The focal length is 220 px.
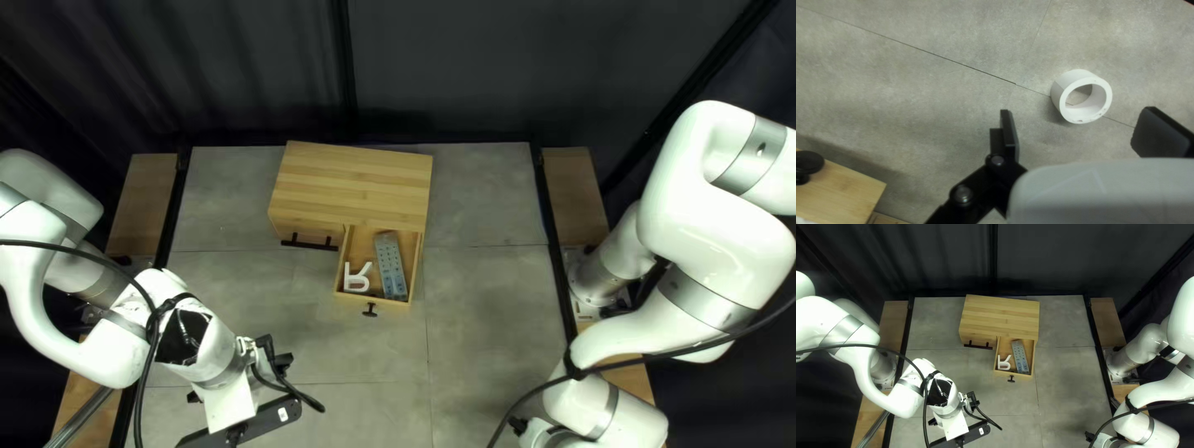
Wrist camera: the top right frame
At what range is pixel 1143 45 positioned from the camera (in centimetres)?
28.9

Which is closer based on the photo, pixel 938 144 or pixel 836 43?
pixel 836 43

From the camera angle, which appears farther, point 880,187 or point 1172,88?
point 1172,88

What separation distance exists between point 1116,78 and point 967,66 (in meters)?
0.204

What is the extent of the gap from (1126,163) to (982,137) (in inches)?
10.50

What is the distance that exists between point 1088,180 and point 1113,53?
270mm

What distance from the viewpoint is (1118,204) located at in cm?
6.7

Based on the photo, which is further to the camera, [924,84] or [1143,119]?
[924,84]

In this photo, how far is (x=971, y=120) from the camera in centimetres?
32.6

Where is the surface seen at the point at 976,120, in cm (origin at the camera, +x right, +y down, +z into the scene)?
(-2.5, 1.0, 32.7)

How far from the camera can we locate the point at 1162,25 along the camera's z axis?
279 mm

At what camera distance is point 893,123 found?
0.325m

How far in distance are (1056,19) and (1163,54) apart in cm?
15.4

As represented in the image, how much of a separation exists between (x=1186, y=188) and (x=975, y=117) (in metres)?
0.269

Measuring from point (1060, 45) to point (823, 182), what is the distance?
31.1cm

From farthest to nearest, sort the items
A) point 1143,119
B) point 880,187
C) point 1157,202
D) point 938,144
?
point 938,144 > point 880,187 > point 1143,119 > point 1157,202

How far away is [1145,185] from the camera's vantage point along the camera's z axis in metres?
0.072

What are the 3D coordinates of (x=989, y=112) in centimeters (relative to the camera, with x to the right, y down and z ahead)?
(-0.5, -0.2, 32.2)

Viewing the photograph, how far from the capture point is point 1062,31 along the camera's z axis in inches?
10.97

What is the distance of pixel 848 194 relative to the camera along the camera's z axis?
0.234m

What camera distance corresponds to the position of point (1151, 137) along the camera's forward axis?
0.449 ft

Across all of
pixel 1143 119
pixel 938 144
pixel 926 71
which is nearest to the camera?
pixel 1143 119

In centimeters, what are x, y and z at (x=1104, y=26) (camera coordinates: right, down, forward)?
(13.8, -10.8, 27.8)
